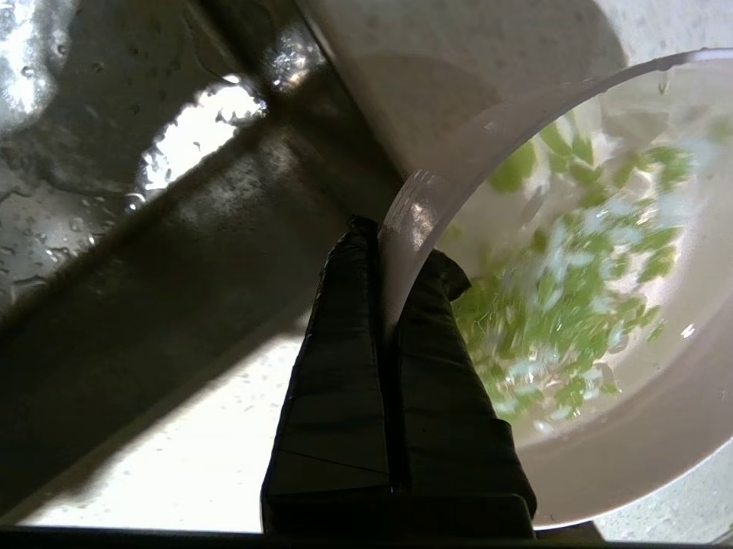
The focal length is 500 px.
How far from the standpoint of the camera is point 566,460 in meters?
0.16

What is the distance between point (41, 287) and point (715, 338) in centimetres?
38.8

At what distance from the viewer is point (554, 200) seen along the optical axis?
13.4 cm

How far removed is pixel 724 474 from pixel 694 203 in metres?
0.36

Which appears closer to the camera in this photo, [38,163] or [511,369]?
[511,369]

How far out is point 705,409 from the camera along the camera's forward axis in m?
0.15

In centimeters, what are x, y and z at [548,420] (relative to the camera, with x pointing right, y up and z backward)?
(5.7, -4.6, -16.2)

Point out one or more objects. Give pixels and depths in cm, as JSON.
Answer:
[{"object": "bowl", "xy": [679, 427], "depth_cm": 15.5}]

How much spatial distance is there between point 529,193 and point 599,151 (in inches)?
0.78

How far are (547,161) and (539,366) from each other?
61 millimetres

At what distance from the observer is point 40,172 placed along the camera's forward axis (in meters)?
0.32

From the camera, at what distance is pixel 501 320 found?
145mm

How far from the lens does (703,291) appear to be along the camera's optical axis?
5.98 inches

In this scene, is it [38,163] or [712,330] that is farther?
[38,163]

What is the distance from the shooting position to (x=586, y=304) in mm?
150

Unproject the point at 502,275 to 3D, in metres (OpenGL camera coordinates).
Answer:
(0.037, 0.000, -0.140)

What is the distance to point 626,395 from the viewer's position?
0.16 meters

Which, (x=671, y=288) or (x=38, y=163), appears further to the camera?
(x=38, y=163)
